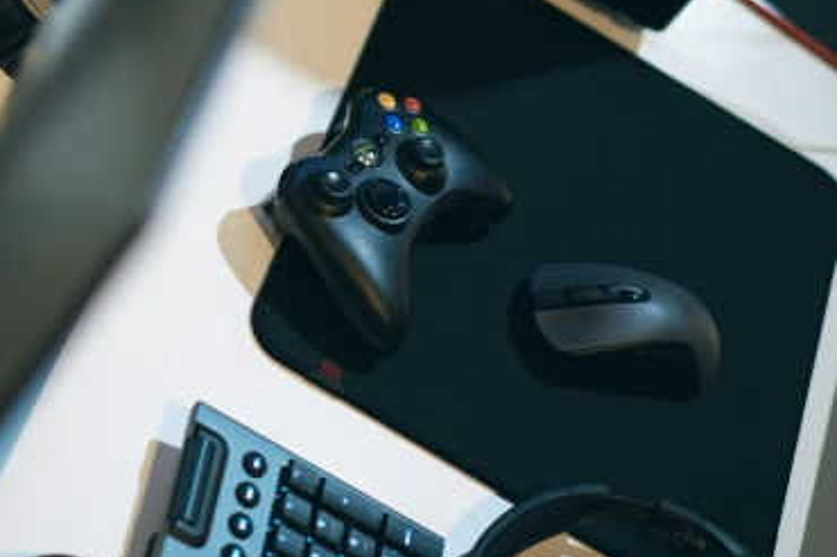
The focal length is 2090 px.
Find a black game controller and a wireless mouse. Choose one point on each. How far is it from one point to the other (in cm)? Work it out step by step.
Black game controller: pixel (383, 204), depth ≈ 107.6 cm
Wireless mouse: pixel (625, 324), depth ≈ 110.2 cm
Gap across the image ≈ 14.5 cm
Depth gap = 110.2 - 107.6 = 2.6 cm
Distance = √(gap across the image² + depth gap²) = √(14.5² + 2.6²) = 14.7 cm
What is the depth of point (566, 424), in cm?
109.6
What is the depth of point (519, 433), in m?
1.081
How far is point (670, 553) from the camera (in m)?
1.083
